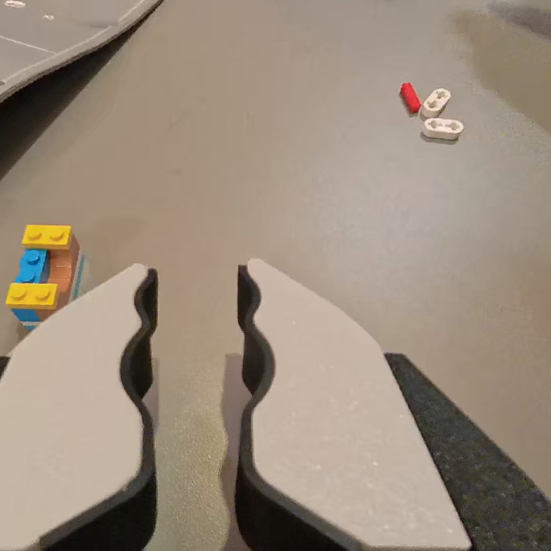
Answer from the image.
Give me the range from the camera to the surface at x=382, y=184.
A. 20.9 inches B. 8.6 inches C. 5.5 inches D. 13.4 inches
B. 8.6 inches
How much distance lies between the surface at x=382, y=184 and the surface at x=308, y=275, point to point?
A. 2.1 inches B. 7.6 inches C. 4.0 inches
A. 2.1 inches
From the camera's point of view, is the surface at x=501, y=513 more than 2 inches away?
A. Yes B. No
A. Yes
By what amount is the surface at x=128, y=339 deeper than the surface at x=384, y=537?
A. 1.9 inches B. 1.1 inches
B. 1.1 inches
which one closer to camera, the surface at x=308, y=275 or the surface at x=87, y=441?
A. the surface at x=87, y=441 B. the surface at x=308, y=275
A. the surface at x=87, y=441
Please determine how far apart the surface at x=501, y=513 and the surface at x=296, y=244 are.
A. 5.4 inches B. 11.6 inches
A. 5.4 inches
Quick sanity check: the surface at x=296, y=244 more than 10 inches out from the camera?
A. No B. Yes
A. No
